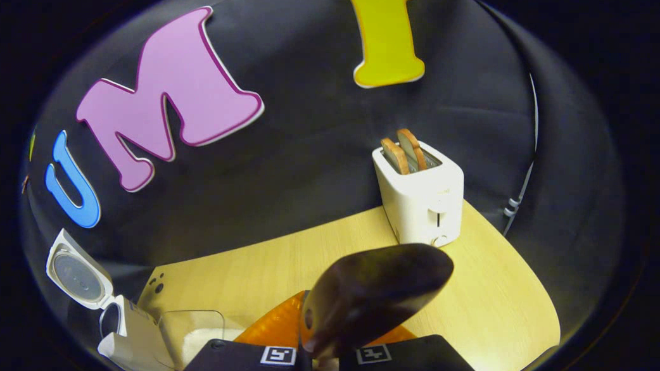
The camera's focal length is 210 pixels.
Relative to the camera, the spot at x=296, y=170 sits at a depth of 39.5 centimetres.
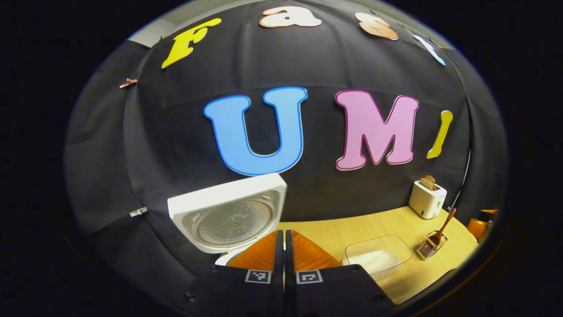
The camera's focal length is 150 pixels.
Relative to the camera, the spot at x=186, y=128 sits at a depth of 47.2 centimetres.
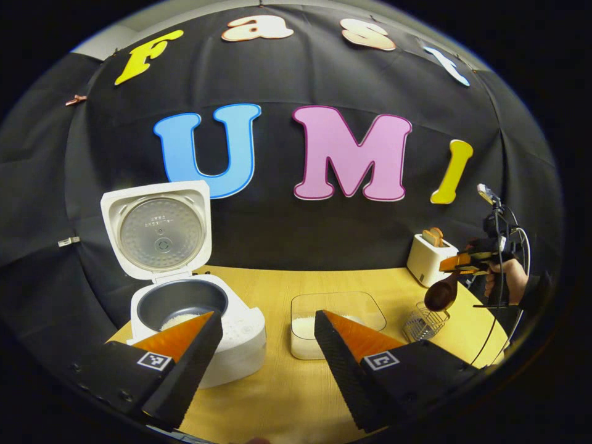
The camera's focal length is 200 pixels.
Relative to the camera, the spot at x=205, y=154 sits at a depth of 50.0 centimetres.
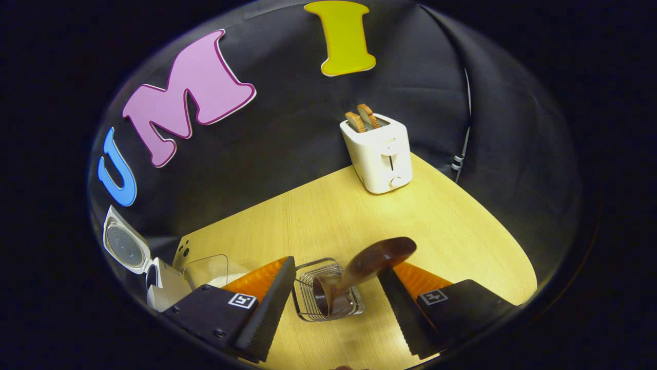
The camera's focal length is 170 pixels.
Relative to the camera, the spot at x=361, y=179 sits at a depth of 41.3 centimetres.
